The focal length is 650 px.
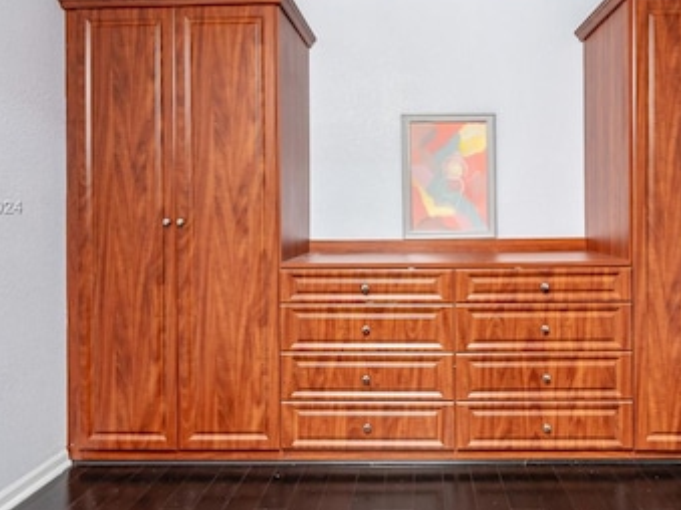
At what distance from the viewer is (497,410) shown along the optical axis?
2852 mm

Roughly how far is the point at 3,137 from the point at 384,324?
5.61 ft

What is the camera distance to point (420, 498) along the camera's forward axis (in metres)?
2.61

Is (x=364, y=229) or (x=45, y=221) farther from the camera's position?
(x=364, y=229)

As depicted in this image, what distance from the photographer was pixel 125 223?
2.98 metres

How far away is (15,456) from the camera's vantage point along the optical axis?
278 centimetres

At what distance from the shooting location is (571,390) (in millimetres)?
2807

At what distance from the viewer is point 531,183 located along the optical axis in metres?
3.42

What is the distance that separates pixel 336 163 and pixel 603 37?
1.52 meters

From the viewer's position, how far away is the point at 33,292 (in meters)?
2.85

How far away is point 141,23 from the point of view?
2.89 m

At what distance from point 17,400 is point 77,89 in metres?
1.33

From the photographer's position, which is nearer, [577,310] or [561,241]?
[577,310]

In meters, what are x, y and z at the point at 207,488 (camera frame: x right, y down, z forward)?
(-0.53, 0.96, 2.83)

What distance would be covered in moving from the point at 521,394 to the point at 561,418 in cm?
20

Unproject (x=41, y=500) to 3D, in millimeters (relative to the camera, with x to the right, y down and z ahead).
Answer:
(-1171, 968, 2795)

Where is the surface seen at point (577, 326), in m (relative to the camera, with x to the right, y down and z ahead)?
(1.05, 0.31, 2.78)

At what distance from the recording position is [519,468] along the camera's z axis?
2.85 m

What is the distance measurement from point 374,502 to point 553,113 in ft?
7.05

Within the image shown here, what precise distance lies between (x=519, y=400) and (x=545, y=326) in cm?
35
